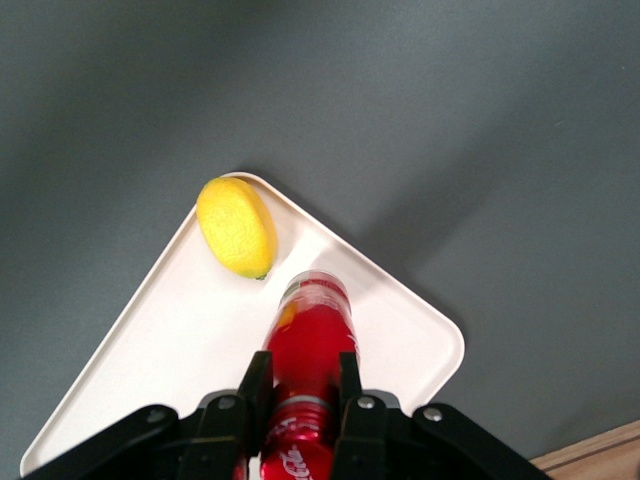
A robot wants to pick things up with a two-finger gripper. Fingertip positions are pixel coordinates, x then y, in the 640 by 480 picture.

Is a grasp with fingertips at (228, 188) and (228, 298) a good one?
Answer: No

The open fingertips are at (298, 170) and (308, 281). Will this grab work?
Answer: No

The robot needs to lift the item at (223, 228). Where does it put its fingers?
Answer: [[205, 245], [282, 211]]

